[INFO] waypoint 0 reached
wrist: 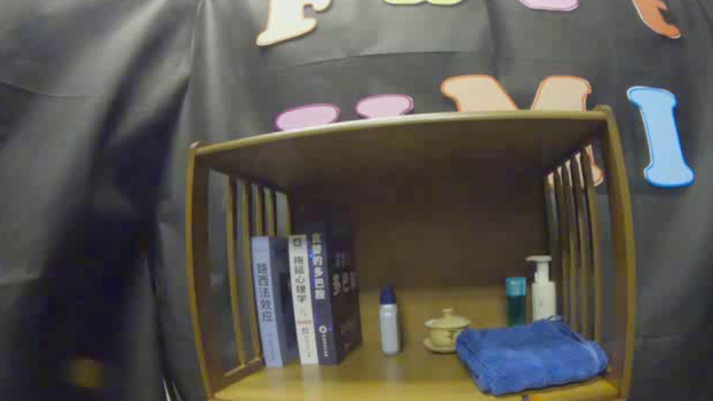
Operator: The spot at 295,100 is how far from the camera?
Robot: 87.6 centimetres
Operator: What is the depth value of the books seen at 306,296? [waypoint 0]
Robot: 60.2 centimetres
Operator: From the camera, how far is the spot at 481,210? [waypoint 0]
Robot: 71.5 centimetres
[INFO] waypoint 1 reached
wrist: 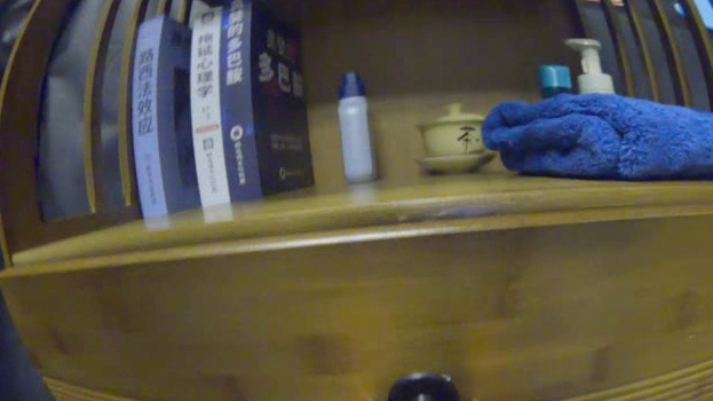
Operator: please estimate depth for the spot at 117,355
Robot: 14.5 centimetres
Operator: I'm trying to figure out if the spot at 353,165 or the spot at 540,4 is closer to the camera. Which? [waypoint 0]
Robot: the spot at 353,165
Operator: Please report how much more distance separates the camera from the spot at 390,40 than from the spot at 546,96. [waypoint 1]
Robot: 8.9 centimetres
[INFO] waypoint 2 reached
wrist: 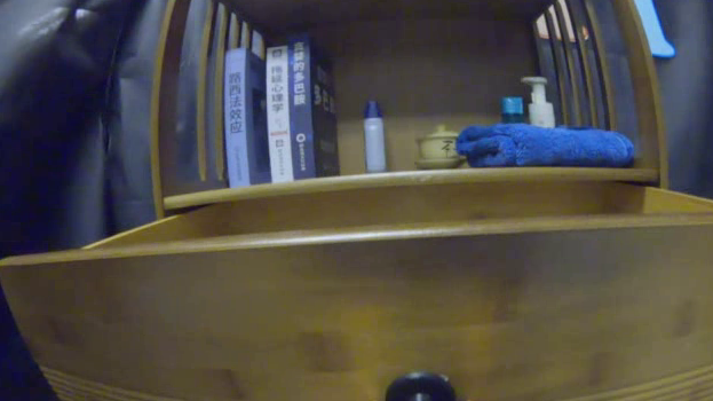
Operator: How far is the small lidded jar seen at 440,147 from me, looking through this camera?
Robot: 55.3 centimetres
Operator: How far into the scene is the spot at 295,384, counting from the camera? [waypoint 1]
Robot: 13.0 centimetres
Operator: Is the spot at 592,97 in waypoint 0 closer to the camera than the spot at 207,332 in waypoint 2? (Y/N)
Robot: N
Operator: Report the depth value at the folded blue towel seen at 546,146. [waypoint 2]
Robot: 34.3 centimetres
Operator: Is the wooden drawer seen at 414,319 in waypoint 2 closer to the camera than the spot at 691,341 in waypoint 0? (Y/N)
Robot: Y
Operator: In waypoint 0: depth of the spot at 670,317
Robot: 59.9 centimetres
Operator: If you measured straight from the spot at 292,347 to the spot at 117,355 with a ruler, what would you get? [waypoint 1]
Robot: 10.3 centimetres
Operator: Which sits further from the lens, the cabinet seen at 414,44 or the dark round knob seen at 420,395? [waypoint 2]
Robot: the cabinet
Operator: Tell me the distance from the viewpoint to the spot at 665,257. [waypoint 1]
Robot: 10.1 centimetres
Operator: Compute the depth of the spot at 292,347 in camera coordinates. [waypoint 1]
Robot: 12.8 centimetres
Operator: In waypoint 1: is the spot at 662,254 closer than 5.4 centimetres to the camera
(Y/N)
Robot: N
